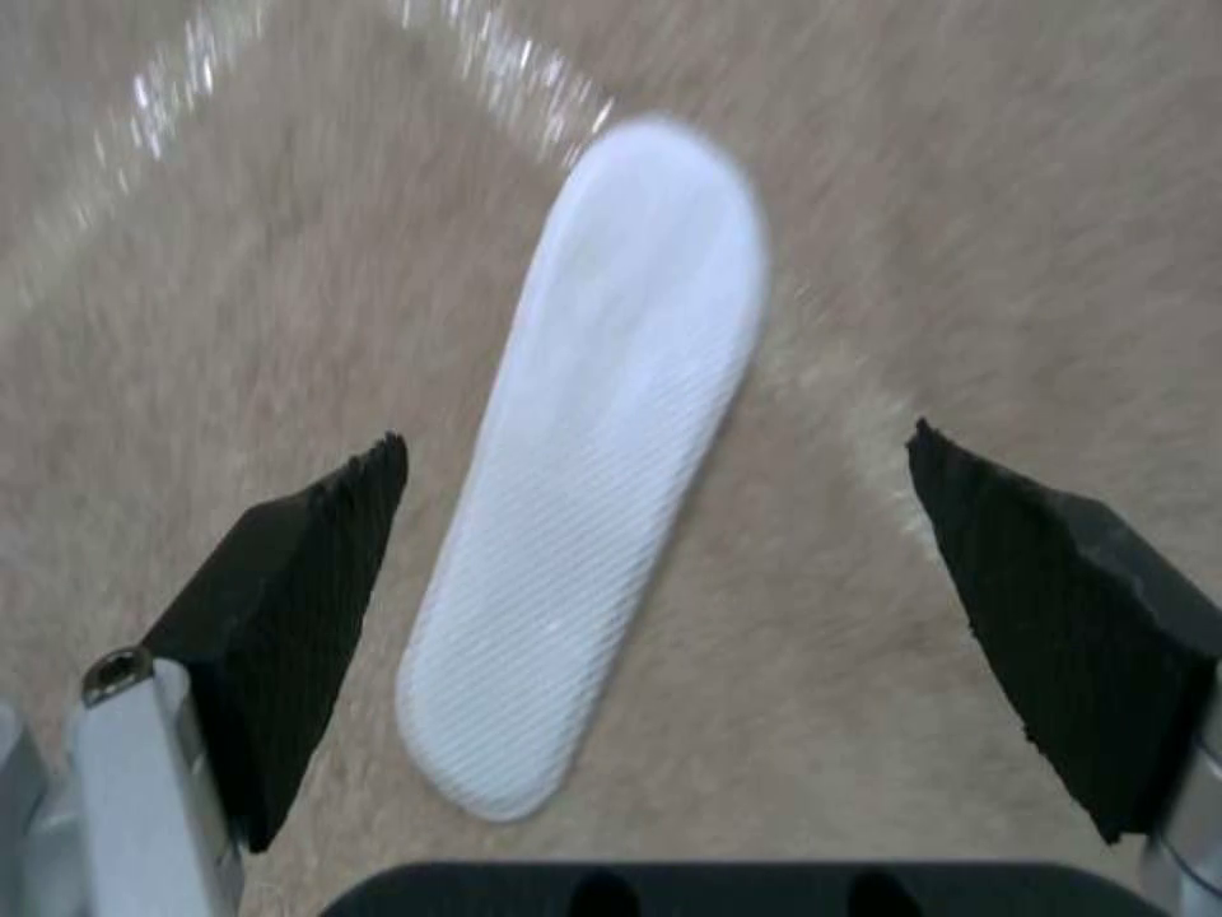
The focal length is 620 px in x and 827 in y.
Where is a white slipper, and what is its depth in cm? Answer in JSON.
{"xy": [642, 294], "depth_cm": 30.3}
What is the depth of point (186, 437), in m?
0.331
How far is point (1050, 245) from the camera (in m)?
0.294
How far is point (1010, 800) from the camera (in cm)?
25.2
